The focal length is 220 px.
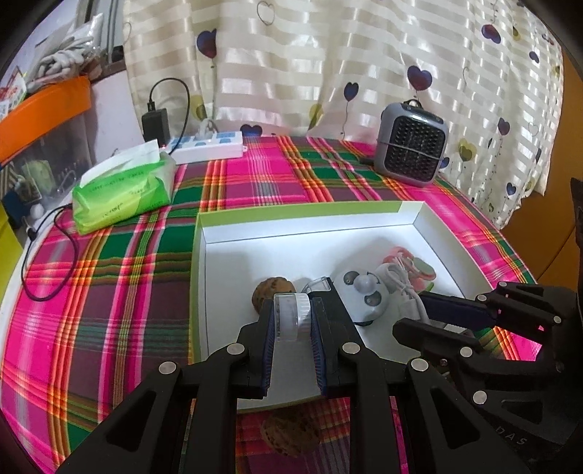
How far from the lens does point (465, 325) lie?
0.10 meters

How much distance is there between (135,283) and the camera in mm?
157

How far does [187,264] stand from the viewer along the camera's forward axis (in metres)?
0.18

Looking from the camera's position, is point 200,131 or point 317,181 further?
point 200,131

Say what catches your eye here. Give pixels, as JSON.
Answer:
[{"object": "small clear jar", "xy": [290, 316]}]

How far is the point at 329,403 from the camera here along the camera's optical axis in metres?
0.11

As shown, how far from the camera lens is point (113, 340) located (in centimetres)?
11.8

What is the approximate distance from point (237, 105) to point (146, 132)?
0.584ft

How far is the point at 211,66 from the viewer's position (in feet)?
0.96

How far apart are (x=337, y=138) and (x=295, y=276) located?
1.336 feet

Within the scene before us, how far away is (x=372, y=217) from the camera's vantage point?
221mm

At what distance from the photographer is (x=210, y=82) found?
31.4 centimetres

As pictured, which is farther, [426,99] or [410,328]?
[426,99]

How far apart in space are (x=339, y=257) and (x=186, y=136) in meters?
0.36

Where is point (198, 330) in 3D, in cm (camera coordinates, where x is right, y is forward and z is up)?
(-5.5, 11.9, -4.9)

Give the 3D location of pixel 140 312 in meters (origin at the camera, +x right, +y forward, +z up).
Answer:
(-0.117, 0.140, -0.050)

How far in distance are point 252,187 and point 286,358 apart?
0.688ft

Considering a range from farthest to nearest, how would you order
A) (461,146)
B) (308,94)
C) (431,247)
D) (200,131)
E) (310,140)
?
(461,146)
(310,140)
(308,94)
(200,131)
(431,247)
